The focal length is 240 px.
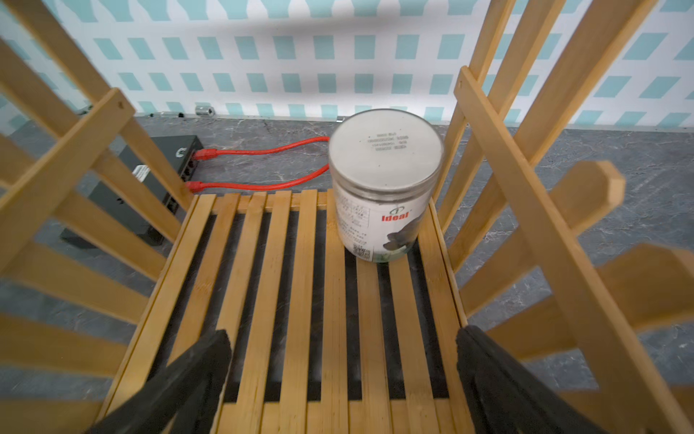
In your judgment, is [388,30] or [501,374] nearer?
[501,374]

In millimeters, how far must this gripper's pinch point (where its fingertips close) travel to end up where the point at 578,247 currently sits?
105

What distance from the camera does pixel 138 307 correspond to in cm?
21.5

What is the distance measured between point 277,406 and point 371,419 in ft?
0.227

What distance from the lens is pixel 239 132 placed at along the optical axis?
1.311 ft

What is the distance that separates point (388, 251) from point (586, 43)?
164 mm

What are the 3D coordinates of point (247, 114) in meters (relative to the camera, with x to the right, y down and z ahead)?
(-0.181, -0.170, 0.463)

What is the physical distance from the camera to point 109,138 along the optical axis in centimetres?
18.9

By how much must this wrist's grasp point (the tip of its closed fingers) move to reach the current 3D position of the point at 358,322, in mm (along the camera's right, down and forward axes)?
(14, 38, 112)

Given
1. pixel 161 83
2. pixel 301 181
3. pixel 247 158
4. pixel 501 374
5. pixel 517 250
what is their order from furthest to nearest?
1. pixel 161 83
2. pixel 247 158
3. pixel 301 181
4. pixel 517 250
5. pixel 501 374

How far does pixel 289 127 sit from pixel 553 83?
0.350 metres

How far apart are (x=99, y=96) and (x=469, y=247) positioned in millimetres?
317

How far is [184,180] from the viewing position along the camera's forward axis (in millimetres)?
332

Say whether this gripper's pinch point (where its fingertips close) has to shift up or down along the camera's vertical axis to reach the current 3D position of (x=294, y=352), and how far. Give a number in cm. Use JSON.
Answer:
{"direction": "down", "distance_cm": 5.7}

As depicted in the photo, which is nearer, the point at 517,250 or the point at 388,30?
the point at 517,250

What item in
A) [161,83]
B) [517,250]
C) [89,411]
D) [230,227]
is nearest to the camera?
[517,250]

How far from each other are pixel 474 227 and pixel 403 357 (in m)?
0.112

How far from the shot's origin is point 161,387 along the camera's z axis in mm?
65

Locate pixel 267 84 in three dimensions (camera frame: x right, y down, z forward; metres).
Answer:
(-0.129, -0.203, 0.419)

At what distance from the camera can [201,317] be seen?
0.215 m

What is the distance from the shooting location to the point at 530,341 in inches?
5.17

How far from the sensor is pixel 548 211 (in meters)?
0.113

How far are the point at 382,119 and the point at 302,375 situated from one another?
0.202 meters

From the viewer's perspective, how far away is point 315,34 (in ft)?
1.169

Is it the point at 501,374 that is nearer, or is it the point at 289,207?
the point at 501,374

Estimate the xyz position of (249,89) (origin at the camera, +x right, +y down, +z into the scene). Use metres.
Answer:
(-0.163, -0.199, 0.429)

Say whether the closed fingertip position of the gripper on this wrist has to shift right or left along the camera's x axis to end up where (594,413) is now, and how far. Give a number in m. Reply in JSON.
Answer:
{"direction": "right", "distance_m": 0.095}
